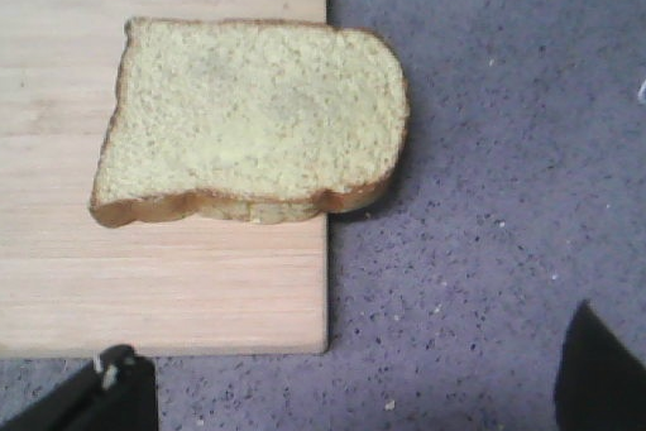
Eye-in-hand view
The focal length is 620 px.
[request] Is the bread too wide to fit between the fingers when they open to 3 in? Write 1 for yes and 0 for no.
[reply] 1
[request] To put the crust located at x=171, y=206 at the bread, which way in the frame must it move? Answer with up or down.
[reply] up
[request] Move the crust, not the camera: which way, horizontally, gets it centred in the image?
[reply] right
